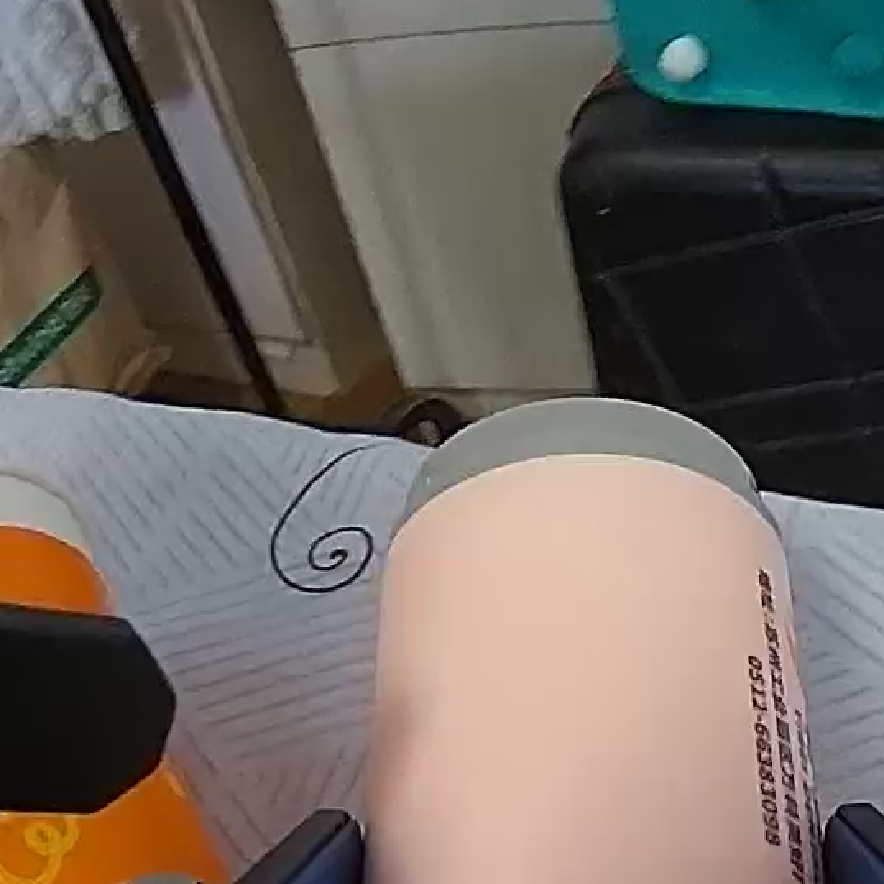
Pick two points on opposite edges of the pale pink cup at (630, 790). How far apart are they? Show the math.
Physical span ≈ 5.2 cm
Edges: (363, 790), (814, 790)
Apparent span = 814 − 363 = 451 px
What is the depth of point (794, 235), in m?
0.680
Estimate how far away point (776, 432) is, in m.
0.799
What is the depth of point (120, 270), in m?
1.180
